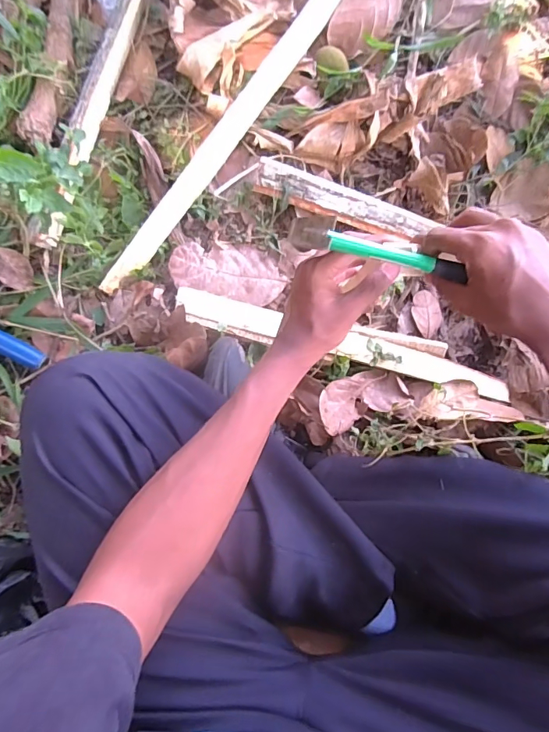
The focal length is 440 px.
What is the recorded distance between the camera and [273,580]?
433 millimetres

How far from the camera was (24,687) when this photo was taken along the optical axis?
0.765ft

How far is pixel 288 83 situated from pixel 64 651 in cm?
66.0

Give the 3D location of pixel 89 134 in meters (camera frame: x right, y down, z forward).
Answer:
(-0.240, -0.300, 0.565)

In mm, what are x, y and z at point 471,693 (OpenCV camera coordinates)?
(180, 300, 400)

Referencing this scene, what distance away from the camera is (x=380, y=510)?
47.8cm

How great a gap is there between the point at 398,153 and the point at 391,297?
0.202 m

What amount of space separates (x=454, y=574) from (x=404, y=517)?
2.71 inches

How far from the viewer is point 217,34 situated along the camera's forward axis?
548mm

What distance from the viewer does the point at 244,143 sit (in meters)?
0.591

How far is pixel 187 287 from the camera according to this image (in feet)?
1.840

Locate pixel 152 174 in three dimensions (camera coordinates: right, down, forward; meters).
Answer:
(-0.161, -0.253, 0.576)

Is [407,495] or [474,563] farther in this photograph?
[407,495]

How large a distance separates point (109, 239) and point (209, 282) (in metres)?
0.144

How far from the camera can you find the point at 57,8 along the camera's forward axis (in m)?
0.546

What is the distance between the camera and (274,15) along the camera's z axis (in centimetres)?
55.3

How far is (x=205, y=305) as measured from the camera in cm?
55.3

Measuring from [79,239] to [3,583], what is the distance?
1.265ft

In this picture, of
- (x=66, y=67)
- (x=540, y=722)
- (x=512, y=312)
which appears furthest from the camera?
(x=66, y=67)

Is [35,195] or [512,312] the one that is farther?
[35,195]

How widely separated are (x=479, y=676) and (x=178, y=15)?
0.780 m

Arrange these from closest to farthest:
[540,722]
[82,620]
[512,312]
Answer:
[82,620]
[512,312]
[540,722]

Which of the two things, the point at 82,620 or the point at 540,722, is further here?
the point at 540,722
